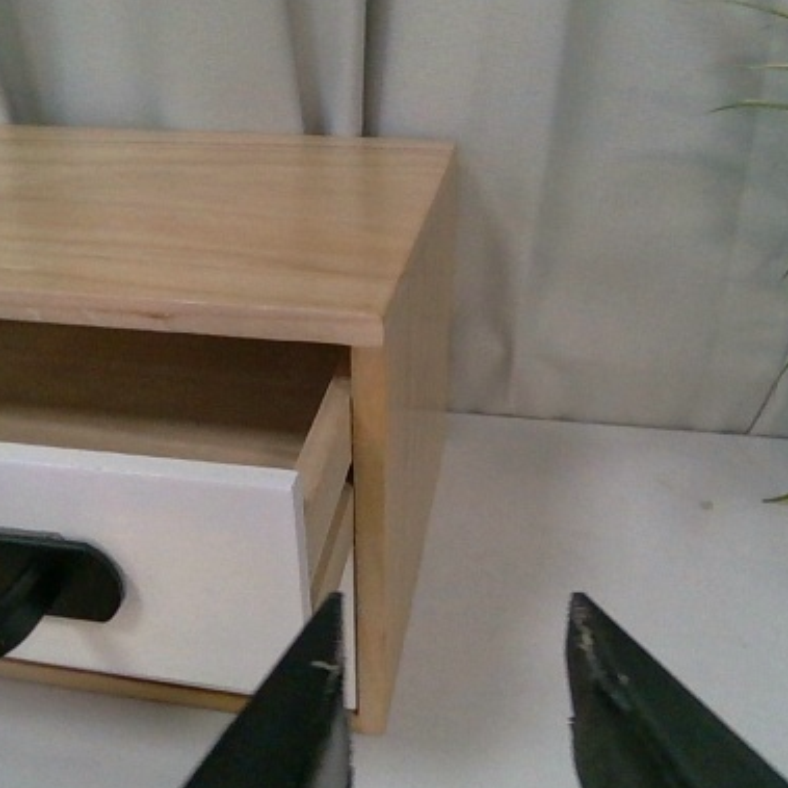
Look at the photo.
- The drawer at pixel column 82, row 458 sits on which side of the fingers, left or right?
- Should be left.
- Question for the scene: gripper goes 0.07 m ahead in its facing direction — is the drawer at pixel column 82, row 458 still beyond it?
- yes
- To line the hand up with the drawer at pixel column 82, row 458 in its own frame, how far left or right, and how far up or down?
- Move 0.085 m left and 0.048 m down.
